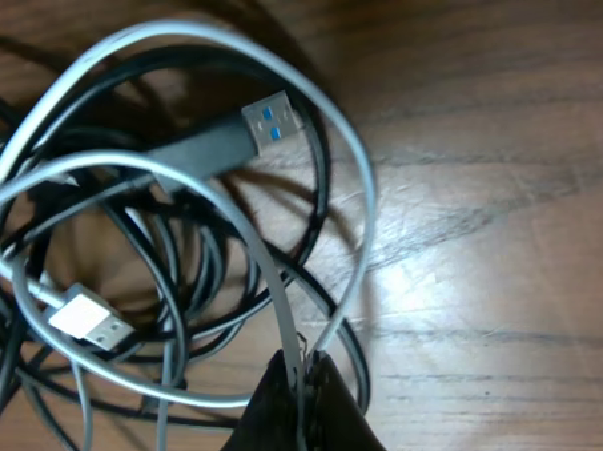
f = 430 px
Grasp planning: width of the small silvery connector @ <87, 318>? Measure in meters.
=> 0.015m
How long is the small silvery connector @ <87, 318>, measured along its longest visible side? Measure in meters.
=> 0.024m
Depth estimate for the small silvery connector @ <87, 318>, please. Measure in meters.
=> 0.148m
